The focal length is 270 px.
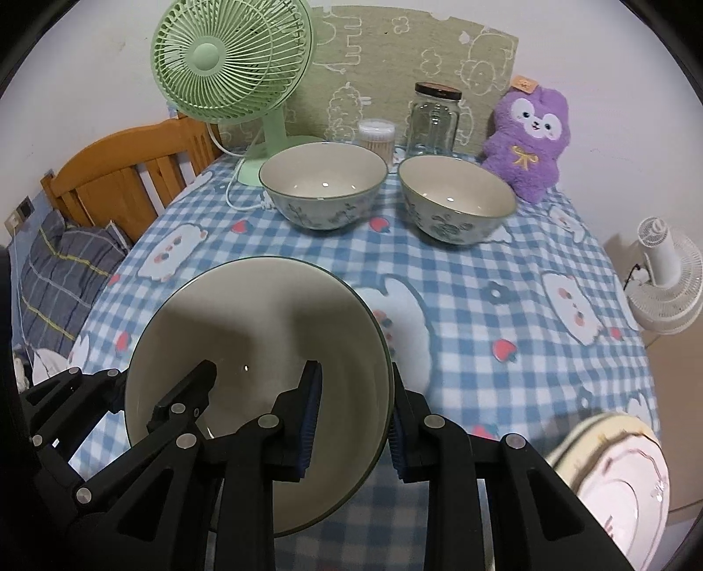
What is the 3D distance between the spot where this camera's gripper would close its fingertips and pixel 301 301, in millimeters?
45

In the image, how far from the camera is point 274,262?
0.13m

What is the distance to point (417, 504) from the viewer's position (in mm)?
134

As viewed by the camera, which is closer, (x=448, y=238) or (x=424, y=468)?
(x=424, y=468)

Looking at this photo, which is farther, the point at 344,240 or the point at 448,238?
the point at 344,240

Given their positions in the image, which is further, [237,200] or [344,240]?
[237,200]

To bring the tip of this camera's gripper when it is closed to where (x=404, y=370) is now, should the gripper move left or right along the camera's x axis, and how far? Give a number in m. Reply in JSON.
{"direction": "right", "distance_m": 0.039}

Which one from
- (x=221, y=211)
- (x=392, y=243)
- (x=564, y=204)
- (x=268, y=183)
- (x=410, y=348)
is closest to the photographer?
(x=410, y=348)

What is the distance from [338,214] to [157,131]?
0.54 metres

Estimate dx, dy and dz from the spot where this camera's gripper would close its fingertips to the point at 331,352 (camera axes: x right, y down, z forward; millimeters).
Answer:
(-10, -11, 5)

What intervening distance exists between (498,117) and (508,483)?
486 mm

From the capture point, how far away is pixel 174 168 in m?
0.49

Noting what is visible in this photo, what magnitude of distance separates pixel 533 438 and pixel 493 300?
0.435ft

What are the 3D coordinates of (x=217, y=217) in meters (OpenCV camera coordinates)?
(-0.171, -0.110, 0.308)

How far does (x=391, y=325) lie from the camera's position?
0.22m

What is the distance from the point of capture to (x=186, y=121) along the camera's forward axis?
1.244ft

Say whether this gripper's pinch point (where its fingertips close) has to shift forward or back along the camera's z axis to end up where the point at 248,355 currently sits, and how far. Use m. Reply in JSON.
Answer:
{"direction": "forward", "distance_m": 0.020}

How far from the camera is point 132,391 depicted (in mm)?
95

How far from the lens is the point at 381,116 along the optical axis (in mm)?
403

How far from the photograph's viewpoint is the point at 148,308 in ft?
0.73

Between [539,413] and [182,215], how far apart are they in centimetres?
46.8

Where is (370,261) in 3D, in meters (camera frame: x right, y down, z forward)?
(0.020, -0.039, 0.257)

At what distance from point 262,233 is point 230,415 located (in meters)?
0.20

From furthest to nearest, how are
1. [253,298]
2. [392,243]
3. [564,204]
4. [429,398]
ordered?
[564,204] > [392,243] > [429,398] > [253,298]

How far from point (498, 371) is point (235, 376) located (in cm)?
19.2

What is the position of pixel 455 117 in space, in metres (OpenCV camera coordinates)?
(0.154, -0.269, 0.305)

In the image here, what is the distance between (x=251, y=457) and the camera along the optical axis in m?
0.06
